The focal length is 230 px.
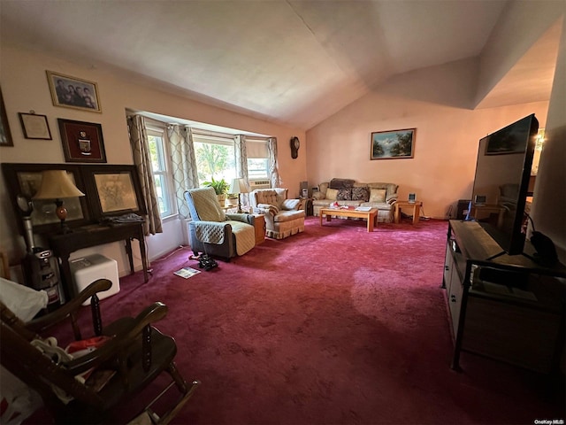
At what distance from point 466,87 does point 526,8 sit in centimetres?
288

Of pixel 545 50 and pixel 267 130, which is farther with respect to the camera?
pixel 267 130

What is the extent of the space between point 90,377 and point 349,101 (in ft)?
20.9

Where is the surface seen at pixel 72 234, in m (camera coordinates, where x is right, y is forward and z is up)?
(-1.89, 2.09, -0.20)

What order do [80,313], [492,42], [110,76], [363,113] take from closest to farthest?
[80,313]
[110,76]
[492,42]
[363,113]

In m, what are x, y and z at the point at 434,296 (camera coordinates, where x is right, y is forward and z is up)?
(1.44, 2.20, -0.79)

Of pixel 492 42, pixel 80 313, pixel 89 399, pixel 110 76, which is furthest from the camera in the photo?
pixel 492 42

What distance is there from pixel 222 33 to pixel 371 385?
3279mm

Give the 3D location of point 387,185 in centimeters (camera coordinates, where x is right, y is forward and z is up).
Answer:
(246, 543, 63)

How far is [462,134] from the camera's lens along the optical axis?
4.88 m

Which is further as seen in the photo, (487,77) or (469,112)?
(469,112)

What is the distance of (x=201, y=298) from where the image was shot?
90.3 inches

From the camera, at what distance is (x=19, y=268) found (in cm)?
201

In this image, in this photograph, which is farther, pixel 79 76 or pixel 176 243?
pixel 176 243

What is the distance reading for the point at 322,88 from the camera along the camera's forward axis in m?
4.52

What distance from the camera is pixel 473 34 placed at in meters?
3.57

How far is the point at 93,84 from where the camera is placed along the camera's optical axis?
2406 mm

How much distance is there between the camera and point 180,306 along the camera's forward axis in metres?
2.17

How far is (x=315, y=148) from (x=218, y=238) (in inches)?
173

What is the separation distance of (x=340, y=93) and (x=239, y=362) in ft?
17.4

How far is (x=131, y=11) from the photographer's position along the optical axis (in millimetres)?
1909

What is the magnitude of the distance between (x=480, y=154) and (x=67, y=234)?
3.73 metres

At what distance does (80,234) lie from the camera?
7.00 feet
